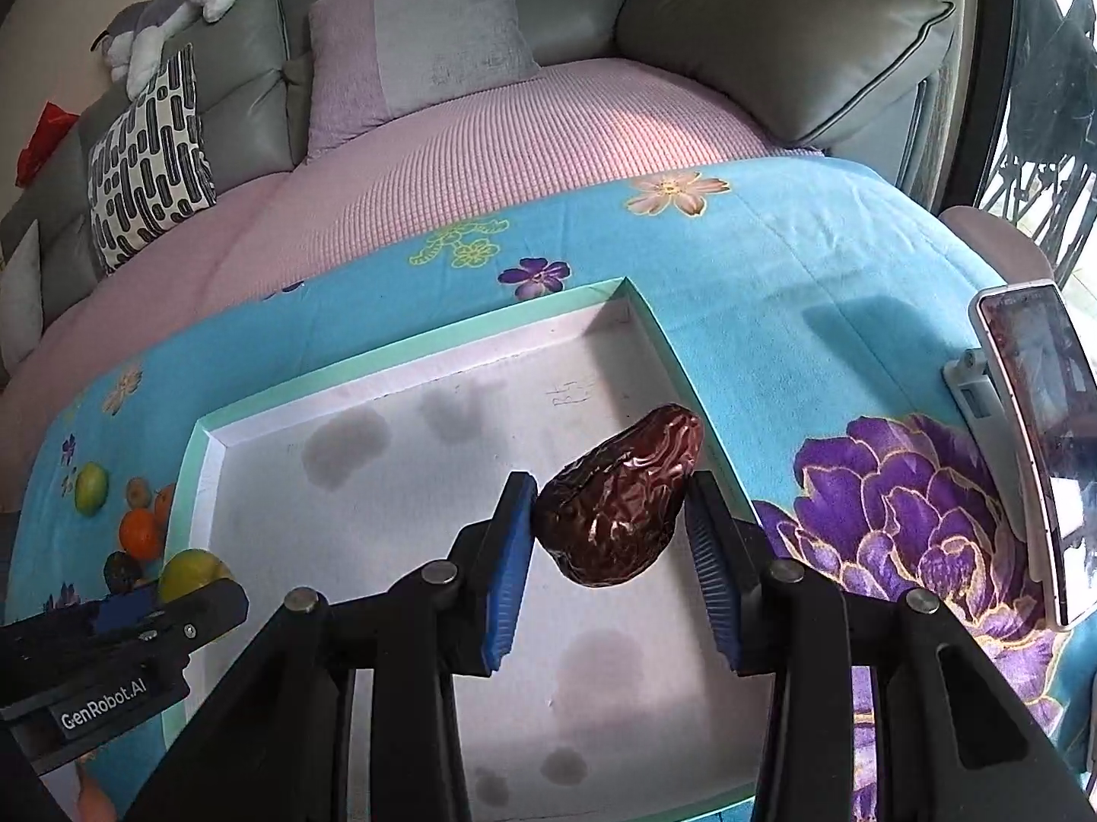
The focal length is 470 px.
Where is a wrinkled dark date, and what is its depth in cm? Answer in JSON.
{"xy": [606, 515], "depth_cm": 10.6}
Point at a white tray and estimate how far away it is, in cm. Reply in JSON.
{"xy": [348, 474], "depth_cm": 21.7}
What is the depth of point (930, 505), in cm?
16.2
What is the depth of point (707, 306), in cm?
26.3
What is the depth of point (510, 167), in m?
0.427
